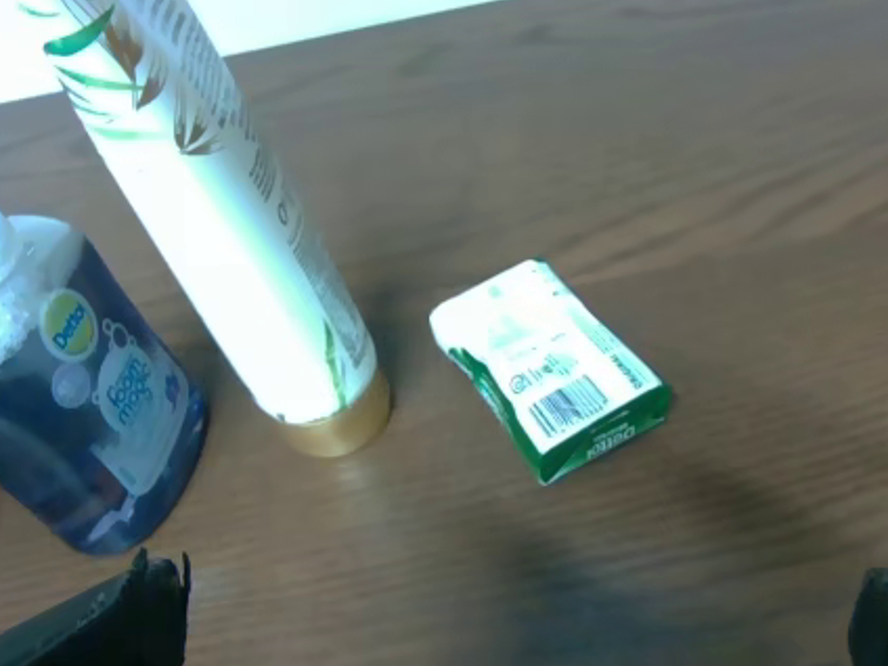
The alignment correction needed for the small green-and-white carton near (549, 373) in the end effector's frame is 0.4 inches to the right and 1.2 inches down.
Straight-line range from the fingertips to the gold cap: 6.8 inches.
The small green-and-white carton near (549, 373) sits 6.0 inches from the gripper's fingertips.
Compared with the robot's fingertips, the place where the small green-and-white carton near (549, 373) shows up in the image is higher.
